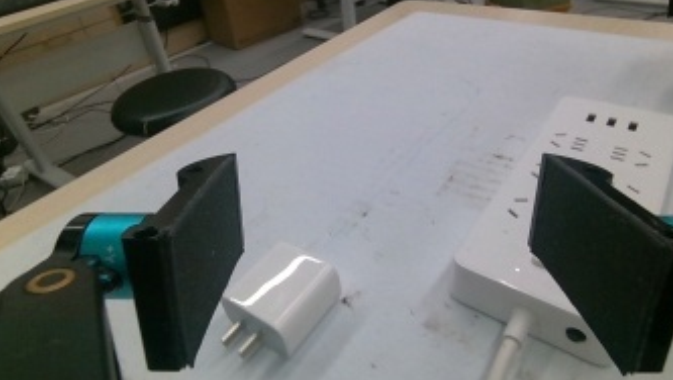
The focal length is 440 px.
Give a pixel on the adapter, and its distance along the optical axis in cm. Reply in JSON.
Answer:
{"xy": [281, 300], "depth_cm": 23.1}

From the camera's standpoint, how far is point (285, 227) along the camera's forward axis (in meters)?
0.314

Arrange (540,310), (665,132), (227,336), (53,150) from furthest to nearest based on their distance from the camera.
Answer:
(53,150) → (665,132) → (227,336) → (540,310)

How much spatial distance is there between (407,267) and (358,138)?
0.513 feet

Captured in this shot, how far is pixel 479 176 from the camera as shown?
13.07 inches

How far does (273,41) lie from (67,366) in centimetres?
260.1

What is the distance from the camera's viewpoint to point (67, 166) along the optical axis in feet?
5.499

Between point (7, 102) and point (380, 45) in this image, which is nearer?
point (380, 45)

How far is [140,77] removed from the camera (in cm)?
222.4

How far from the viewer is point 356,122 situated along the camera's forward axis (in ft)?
1.373

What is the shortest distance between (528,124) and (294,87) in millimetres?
251

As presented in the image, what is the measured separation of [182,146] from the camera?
421 mm

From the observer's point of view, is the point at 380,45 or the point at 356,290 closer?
the point at 356,290

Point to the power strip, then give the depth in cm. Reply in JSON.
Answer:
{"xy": [508, 253], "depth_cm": 23.3}

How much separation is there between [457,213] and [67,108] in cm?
226.8

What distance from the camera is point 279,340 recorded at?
226 mm

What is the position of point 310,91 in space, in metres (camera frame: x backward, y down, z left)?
(-0.479, -0.107, 0.029)

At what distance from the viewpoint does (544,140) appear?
308 millimetres

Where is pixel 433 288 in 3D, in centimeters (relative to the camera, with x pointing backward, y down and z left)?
(-25.8, 5.8, -5.7)
